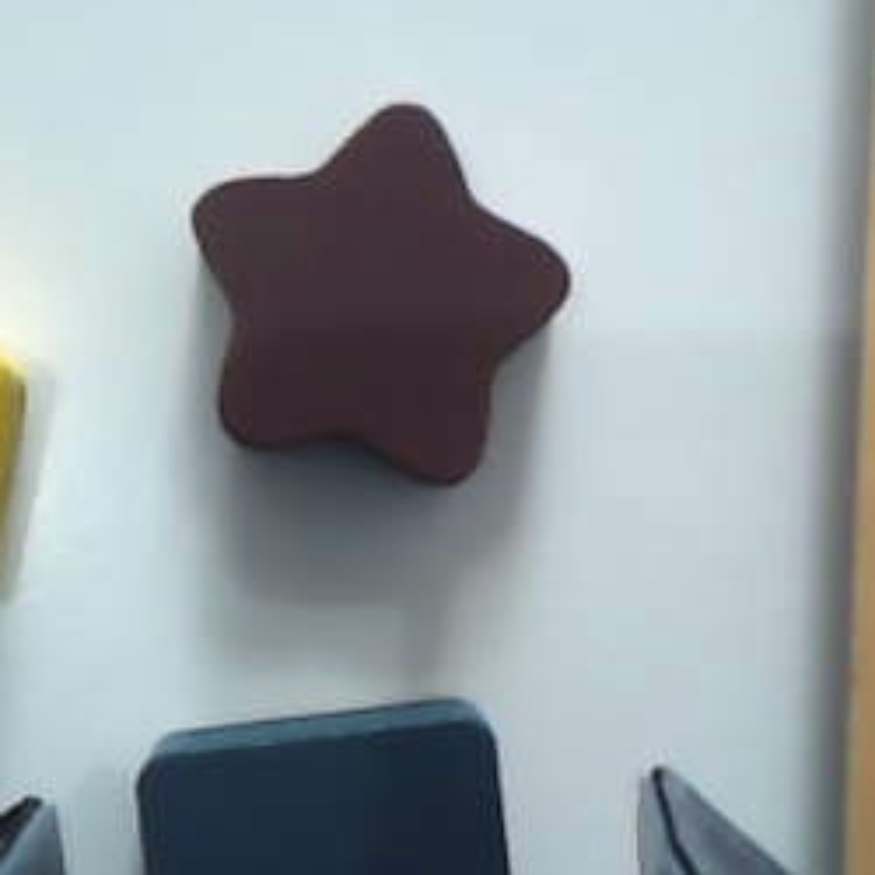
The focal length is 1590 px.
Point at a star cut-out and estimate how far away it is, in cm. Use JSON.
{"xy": [376, 288], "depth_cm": 14.1}
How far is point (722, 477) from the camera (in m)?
0.150
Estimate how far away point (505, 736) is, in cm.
15.2
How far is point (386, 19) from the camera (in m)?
0.150
